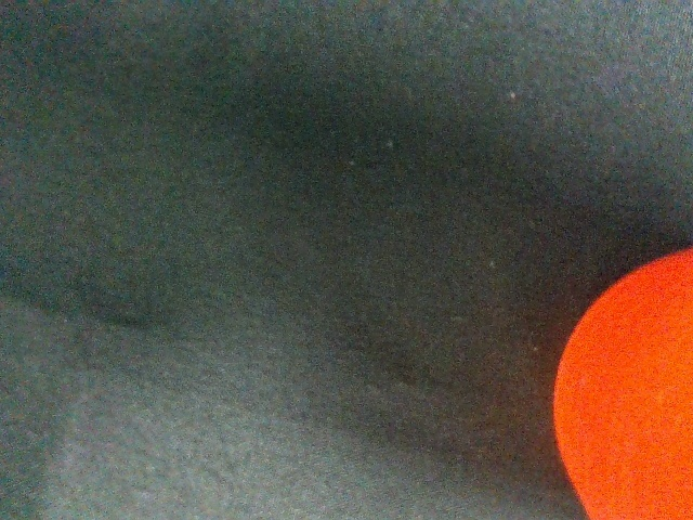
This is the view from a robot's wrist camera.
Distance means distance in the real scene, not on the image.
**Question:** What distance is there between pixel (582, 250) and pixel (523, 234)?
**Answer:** approx. 11 mm

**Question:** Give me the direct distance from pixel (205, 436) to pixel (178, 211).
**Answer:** approx. 44 mm

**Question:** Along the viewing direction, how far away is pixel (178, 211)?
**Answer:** approx. 129 mm

